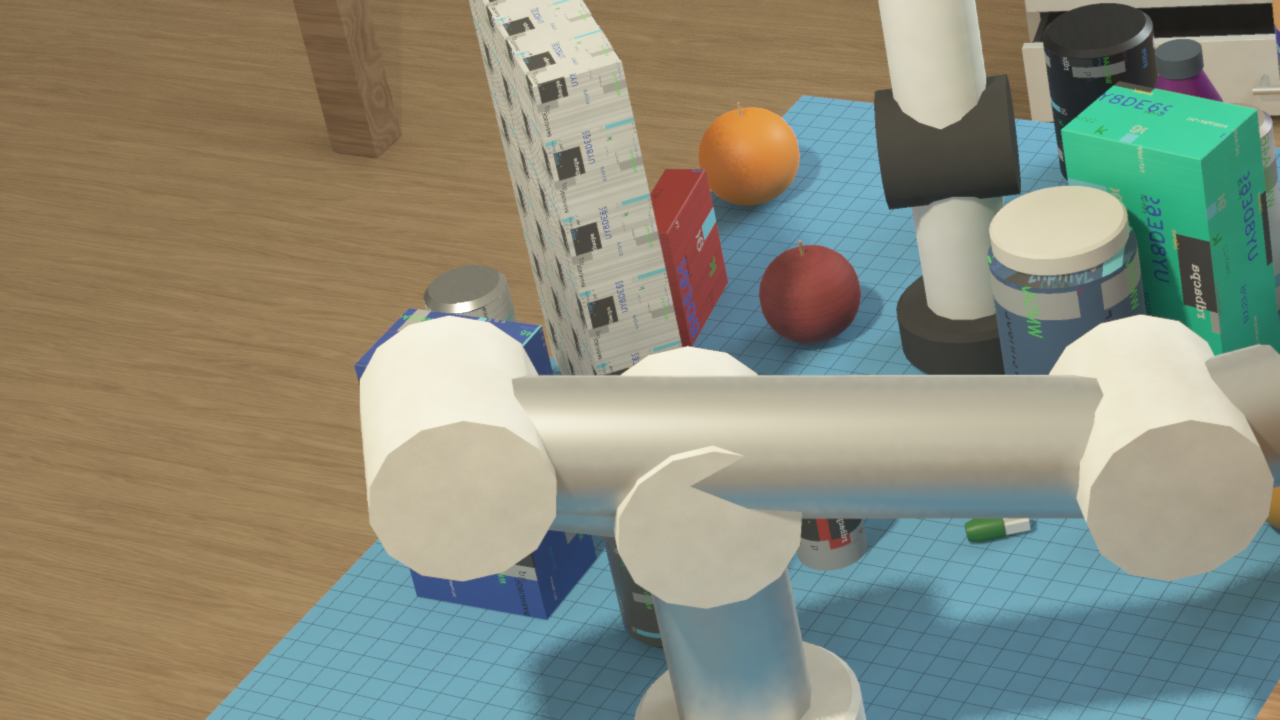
line length the box at x=689, y=247 to pixel x=1253, y=5 = 2.02 m
dist the plug at x=994, y=528 to pixel x=1274, y=408 = 0.30 m
depth order pixel x=509, y=594 vs pixel x=241, y=102 - farther = pixel x=241, y=102
pixel x=230, y=648 z distance from camera = 3.50 m
pixel x=241, y=102 distance from pixel x=375, y=62 = 0.31 m
